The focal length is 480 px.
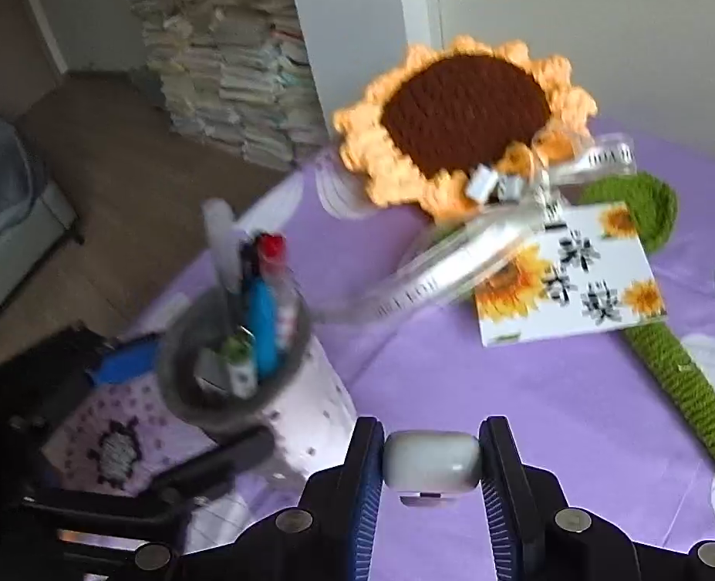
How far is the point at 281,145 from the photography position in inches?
49.74

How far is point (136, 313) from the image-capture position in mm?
1123

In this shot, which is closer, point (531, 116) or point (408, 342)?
point (408, 342)

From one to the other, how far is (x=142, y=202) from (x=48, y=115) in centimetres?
187.2

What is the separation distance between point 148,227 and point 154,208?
3.35 inches

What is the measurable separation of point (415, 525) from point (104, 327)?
1135mm

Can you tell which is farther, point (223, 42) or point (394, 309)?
point (223, 42)

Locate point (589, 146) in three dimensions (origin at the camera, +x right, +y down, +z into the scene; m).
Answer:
(0.155, -0.101, 0.286)

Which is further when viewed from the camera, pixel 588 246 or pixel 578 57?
pixel 578 57

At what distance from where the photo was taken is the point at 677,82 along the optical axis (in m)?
0.47

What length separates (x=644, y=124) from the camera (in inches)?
21.72

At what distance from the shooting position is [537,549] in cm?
6.7

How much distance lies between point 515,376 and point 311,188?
0.792 ft

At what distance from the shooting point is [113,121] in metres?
1.96

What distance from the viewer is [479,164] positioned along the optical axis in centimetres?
32.0

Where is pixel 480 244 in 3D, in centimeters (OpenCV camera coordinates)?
(6.8, -2.6, 25.8)

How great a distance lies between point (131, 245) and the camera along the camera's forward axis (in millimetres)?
1300

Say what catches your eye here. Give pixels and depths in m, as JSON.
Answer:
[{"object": "white card", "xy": [569, 278], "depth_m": 0.259}]
